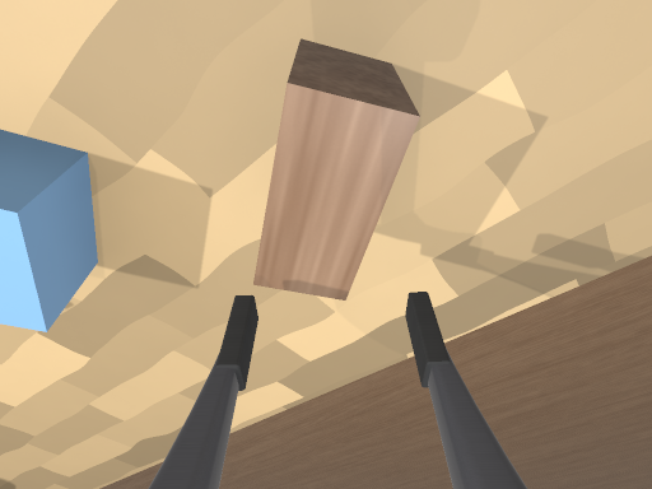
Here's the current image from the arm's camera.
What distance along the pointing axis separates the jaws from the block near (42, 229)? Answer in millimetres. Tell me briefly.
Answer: 35mm forward.
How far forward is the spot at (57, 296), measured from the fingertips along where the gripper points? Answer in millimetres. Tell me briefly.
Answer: Around 38mm to go.
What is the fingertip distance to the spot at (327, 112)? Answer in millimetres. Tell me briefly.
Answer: About 69mm straight-line.
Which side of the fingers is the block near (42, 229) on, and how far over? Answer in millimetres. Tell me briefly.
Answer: It comes to 125mm left.
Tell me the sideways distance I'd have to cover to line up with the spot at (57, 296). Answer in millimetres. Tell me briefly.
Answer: 138mm left to line up with the spot at (57, 296).
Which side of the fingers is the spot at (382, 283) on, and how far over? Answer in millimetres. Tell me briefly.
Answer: About 34mm right, I think.
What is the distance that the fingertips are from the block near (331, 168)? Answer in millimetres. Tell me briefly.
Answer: The block near (331, 168) is 52mm away.
